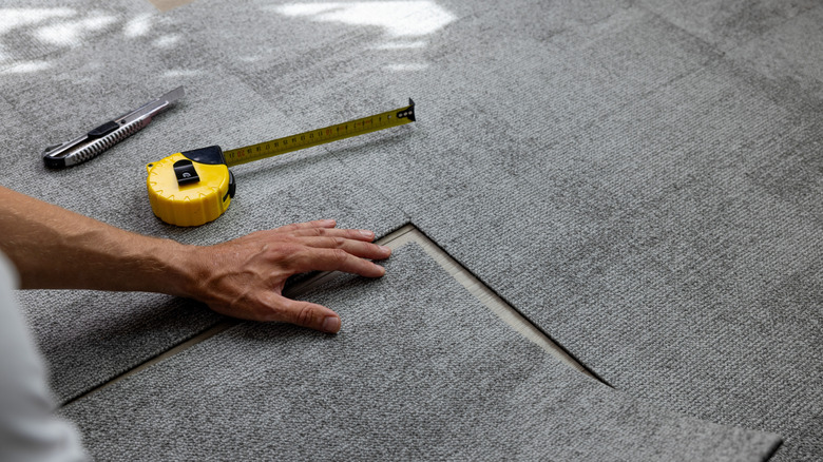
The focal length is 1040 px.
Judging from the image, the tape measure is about 228 mm long.
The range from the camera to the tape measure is 838 mm.
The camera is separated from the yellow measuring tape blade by 911 mm.
